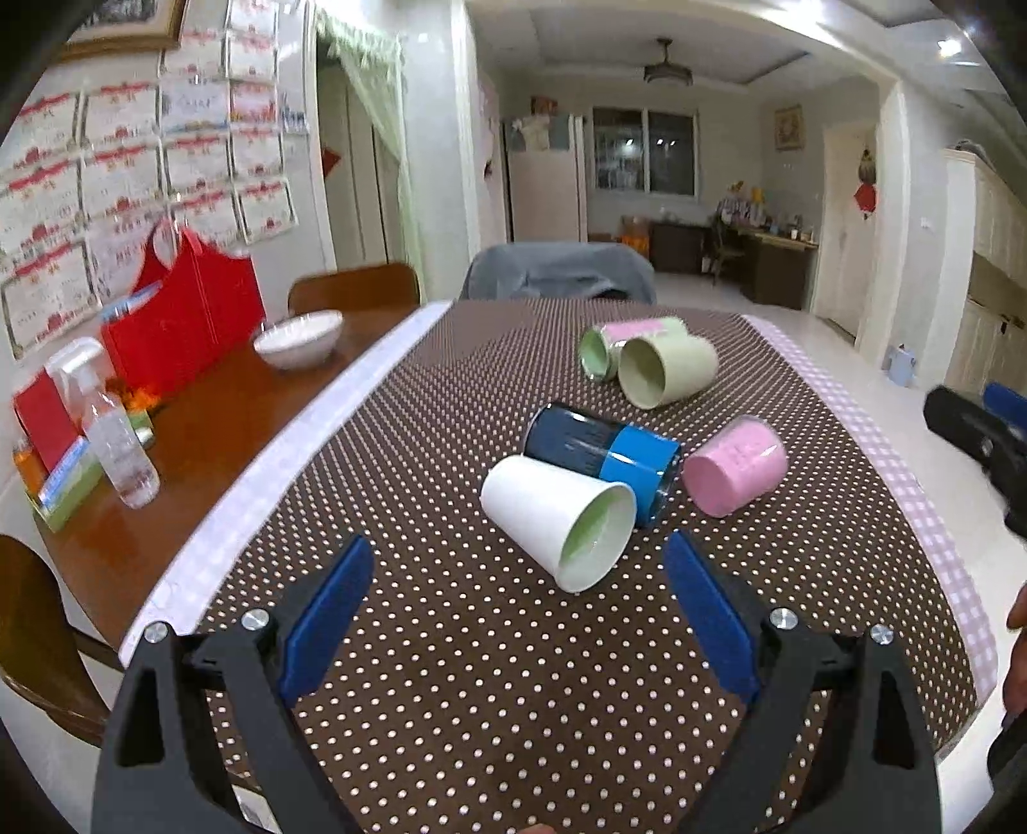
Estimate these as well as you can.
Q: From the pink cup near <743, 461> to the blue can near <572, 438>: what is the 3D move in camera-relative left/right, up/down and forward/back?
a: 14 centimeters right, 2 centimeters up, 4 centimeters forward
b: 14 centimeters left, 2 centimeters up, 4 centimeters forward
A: b
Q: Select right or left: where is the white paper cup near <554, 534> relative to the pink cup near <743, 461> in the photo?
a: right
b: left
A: b
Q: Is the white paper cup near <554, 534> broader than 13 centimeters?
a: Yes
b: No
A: b
